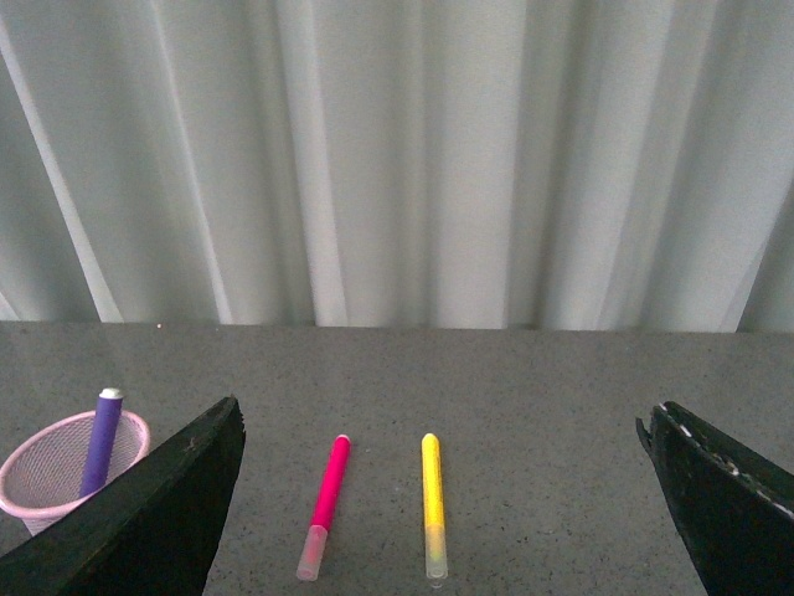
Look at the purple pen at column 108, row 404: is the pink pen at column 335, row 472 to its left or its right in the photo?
Right

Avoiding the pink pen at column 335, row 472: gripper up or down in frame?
Up

